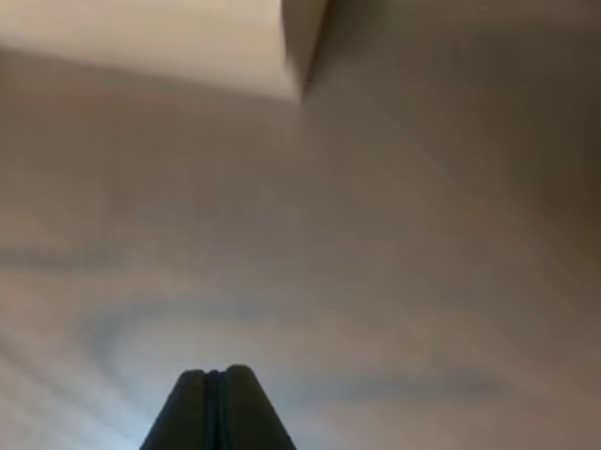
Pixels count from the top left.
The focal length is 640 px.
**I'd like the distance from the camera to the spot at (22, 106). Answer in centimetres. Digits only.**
35.7

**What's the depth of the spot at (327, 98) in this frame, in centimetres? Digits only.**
34.1

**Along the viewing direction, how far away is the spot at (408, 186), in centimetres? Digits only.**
32.9

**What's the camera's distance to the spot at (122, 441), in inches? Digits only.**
12.6

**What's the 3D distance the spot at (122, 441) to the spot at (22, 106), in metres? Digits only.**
0.198

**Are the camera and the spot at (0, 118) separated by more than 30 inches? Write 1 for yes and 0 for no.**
0

